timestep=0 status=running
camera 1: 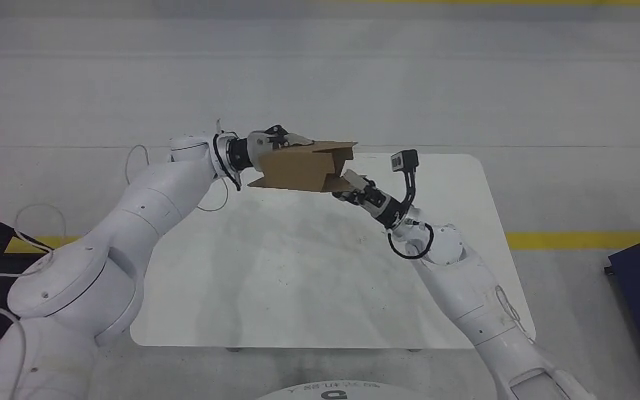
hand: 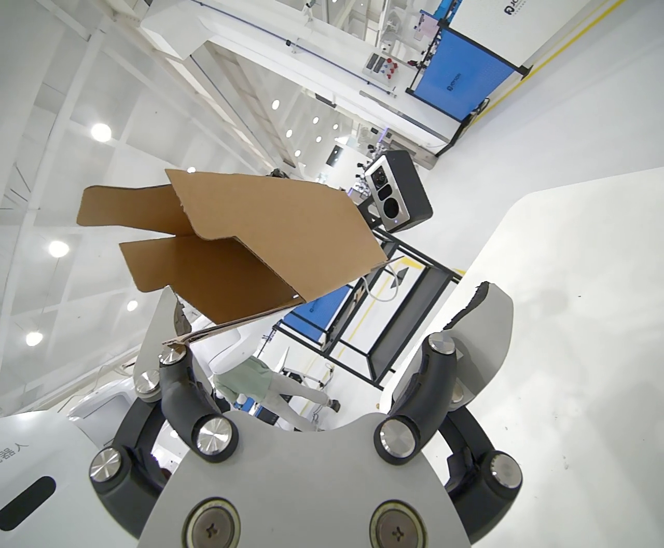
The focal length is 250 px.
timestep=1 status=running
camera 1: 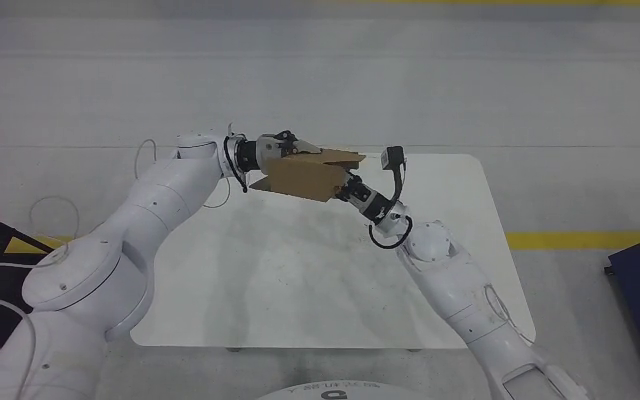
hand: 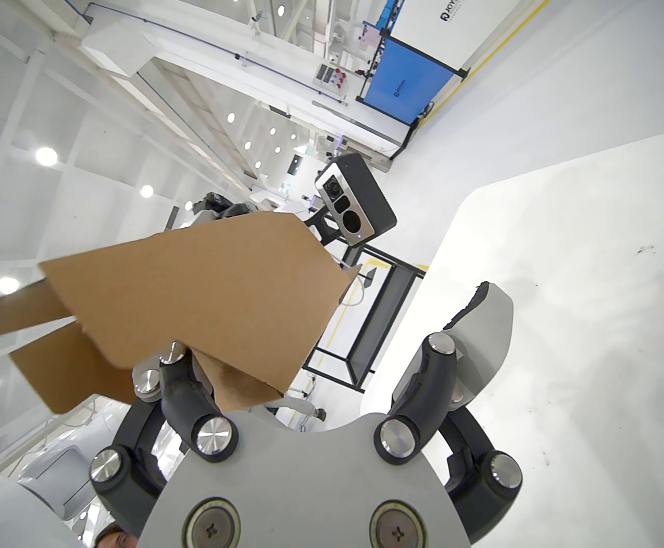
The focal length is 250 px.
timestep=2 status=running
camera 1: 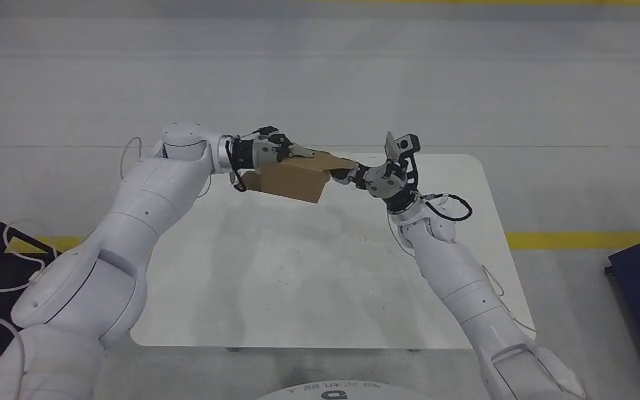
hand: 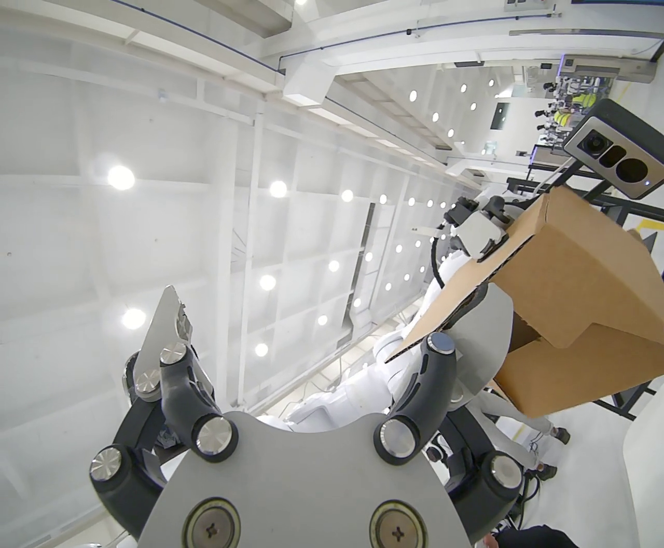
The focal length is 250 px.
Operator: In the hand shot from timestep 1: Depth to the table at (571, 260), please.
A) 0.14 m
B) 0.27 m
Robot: B) 0.27 m
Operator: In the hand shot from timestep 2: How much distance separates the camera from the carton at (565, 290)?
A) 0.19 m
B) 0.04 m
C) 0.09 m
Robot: C) 0.09 m
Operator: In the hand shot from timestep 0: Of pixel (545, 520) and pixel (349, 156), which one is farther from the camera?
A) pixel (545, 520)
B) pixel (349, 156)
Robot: B) pixel (349, 156)
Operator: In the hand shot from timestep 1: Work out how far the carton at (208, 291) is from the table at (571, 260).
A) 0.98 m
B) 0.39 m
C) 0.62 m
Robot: B) 0.39 m
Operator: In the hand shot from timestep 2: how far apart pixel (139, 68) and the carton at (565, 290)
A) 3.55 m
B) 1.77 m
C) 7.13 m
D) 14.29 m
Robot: A) 3.55 m
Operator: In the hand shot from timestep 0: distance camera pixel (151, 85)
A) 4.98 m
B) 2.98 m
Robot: B) 2.98 m
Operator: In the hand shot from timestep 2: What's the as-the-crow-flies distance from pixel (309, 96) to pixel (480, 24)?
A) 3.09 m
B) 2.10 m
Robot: B) 2.10 m
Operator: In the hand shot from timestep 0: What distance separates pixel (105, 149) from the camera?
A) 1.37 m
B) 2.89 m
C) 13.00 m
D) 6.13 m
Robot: B) 2.89 m
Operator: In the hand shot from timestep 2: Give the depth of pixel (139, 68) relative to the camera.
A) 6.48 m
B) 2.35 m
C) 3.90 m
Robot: B) 2.35 m
